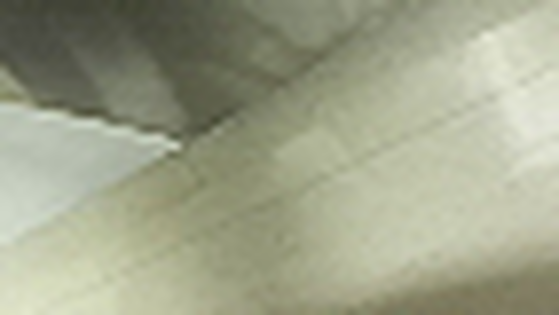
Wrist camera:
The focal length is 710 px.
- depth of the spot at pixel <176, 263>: 1026 mm.
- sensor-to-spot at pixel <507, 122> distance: 843 mm.
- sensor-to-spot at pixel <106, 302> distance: 1082 mm.
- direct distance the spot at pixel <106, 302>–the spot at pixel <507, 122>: 626 mm.
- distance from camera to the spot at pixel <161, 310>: 1028 mm.
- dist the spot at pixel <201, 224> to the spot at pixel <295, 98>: 224 mm.
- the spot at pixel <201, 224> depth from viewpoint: 1015 mm.
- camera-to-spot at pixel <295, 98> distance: 970 mm.
